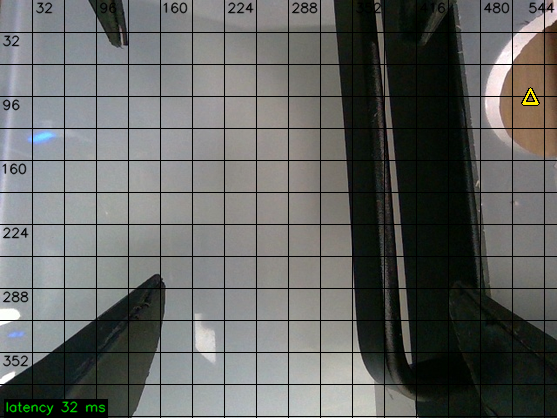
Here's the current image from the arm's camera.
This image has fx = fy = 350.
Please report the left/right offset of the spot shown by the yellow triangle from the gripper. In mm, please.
150 millimetres right or so.
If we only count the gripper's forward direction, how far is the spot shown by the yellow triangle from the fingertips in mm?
149 millimetres or so.
